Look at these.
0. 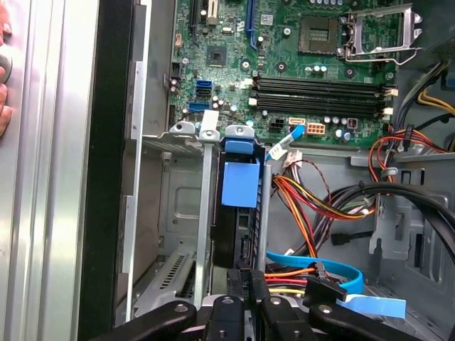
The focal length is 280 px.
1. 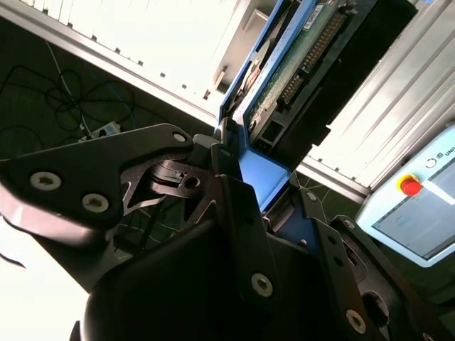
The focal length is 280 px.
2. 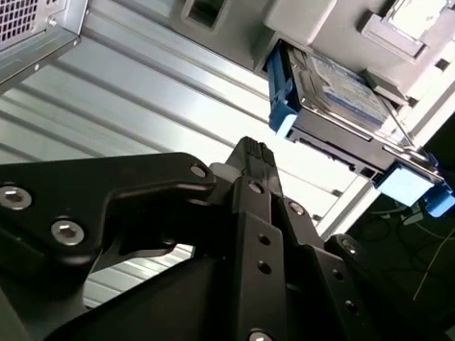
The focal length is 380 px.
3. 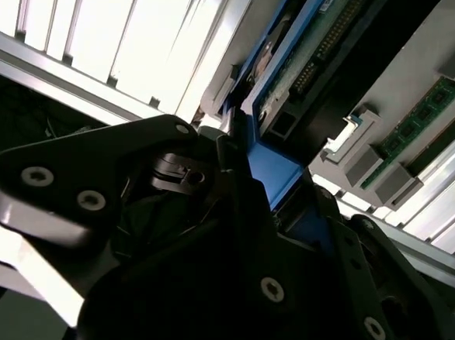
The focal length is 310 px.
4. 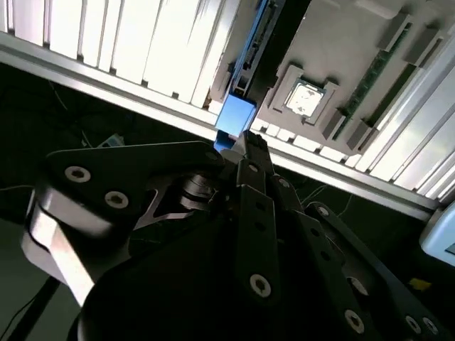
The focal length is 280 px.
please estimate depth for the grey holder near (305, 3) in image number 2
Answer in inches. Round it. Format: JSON {"answer_in": 7}
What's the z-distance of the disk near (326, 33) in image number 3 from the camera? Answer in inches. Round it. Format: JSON {"answer_in": 5}
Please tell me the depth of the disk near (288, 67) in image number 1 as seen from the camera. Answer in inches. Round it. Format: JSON {"answer_in": 5}
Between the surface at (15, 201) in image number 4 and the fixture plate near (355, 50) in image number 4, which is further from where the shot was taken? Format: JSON {"answer": "surface at (15, 201) in image number 4"}
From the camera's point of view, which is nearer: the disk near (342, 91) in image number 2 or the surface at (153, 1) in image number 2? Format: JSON {"answer": "disk near (342, 91) in image number 2"}
